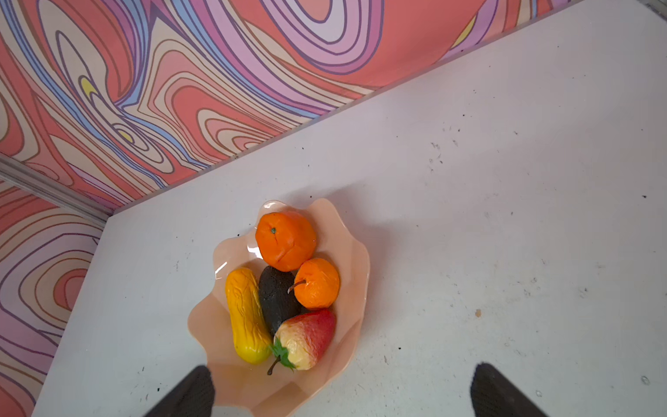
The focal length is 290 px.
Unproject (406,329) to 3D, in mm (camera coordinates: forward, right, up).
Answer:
(328, 83, -129)

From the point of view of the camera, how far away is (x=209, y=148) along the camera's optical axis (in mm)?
668

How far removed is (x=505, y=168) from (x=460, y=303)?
0.171 meters

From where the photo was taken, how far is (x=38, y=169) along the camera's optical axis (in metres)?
0.692

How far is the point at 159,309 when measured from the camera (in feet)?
1.726

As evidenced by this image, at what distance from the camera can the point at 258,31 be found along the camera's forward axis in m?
0.489

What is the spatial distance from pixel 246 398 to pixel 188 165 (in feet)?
1.762

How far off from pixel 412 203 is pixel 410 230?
0.126 feet

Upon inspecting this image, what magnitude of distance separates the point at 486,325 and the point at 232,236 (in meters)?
0.417

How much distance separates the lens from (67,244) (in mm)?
731

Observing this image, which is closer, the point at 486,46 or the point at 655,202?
the point at 655,202

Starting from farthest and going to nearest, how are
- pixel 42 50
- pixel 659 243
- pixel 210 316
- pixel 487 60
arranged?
pixel 42 50, pixel 487 60, pixel 210 316, pixel 659 243

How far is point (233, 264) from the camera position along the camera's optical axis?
42.9 centimetres

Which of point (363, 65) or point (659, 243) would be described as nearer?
point (659, 243)

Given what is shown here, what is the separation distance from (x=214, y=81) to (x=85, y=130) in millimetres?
310

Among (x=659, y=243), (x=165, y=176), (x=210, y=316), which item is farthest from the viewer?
(x=165, y=176)

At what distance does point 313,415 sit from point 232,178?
0.440 meters

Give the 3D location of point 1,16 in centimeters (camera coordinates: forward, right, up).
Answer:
(46.2, -50.7, 27.6)

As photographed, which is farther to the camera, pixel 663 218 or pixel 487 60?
pixel 487 60

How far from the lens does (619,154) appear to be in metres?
0.315

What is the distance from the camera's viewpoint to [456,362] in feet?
0.961

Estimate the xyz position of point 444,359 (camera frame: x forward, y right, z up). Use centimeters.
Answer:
(29.8, 11.5, -14.6)

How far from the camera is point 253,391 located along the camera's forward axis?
0.330 meters
